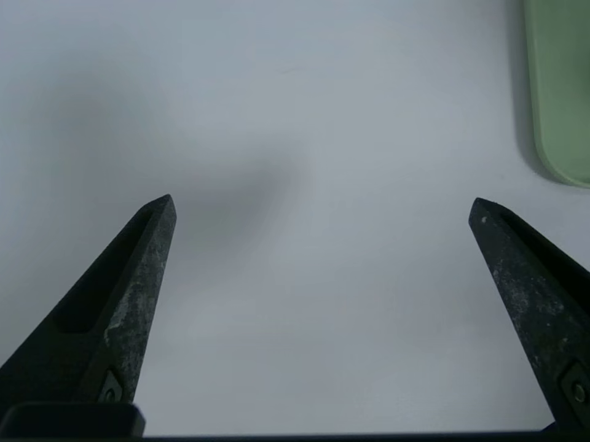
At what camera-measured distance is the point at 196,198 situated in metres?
0.265

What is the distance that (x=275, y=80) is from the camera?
0.860ft

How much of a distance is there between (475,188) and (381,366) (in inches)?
5.12

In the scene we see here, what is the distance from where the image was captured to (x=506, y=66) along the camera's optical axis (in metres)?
0.252

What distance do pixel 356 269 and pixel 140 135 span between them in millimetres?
170

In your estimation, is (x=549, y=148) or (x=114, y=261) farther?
(x=549, y=148)

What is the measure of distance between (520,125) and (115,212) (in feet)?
0.891

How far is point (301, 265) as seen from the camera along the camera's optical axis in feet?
0.853

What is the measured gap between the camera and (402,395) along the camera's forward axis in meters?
0.255

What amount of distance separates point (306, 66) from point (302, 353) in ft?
0.619

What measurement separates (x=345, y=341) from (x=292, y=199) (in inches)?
3.88

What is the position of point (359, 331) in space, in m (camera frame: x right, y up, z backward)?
(0.042, -0.072, -0.257)

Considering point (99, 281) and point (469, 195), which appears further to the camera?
point (469, 195)

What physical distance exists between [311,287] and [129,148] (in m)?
0.154

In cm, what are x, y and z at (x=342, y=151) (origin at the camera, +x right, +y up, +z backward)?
(3.1, 4.5, -25.9)

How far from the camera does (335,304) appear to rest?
0.258 metres

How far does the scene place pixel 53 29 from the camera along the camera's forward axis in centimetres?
27.3

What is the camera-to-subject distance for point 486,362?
25.2cm

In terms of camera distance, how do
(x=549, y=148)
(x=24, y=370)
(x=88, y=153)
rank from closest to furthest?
(x=24, y=370)
(x=549, y=148)
(x=88, y=153)

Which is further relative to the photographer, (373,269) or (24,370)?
(373,269)

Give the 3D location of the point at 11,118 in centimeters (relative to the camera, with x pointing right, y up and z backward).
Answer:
(-19.7, 7.1, -27.4)

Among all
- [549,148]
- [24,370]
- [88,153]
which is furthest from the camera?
[88,153]

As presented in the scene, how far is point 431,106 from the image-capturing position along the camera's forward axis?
25.5 cm
